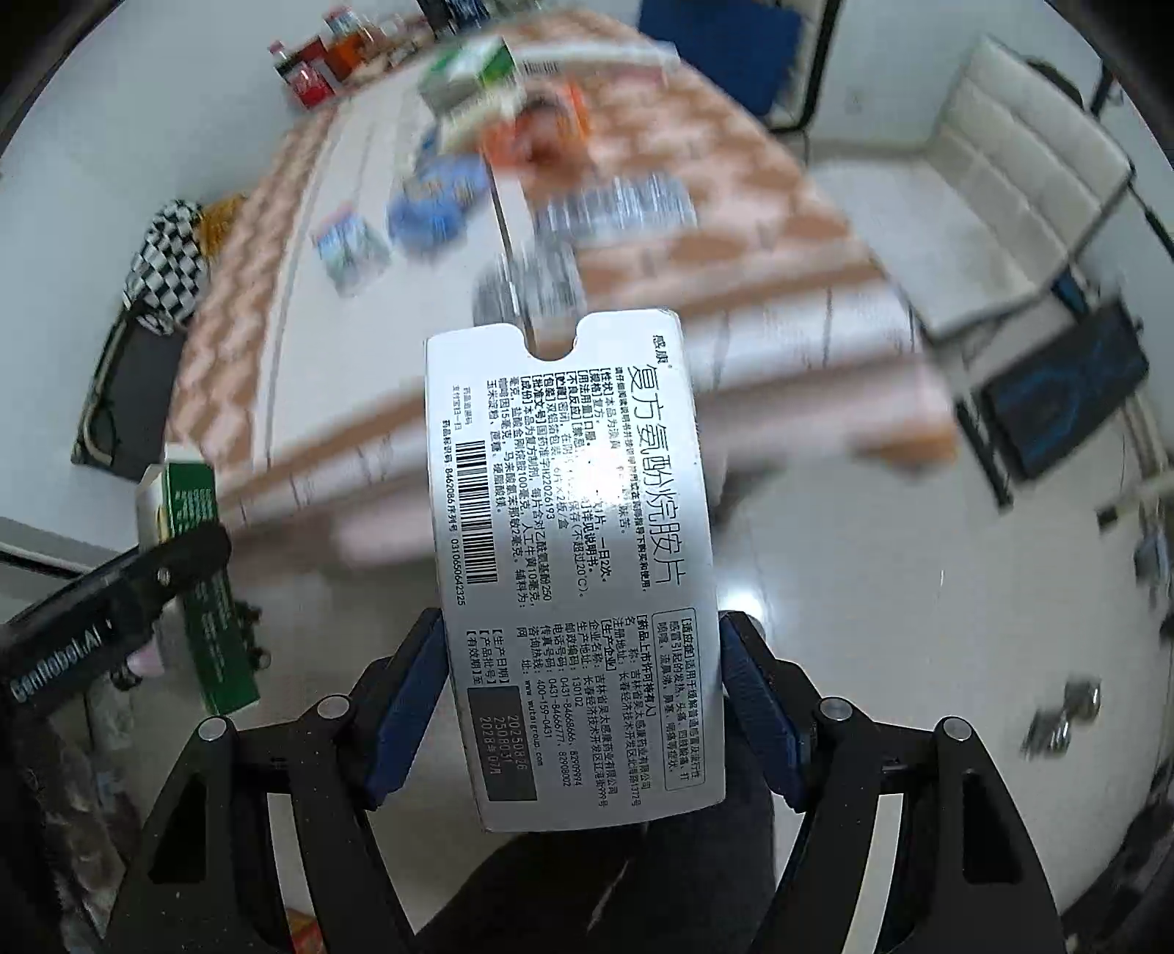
[request] Quick one: is the flat white medicine sleeve located at (577, 559) under 3 inches wide?
[reply] Yep.
[request] How far into the scene is the flat white medicine sleeve located at (577, 559), counting from the camera? A rough figure will do.
[reply] 4 inches.
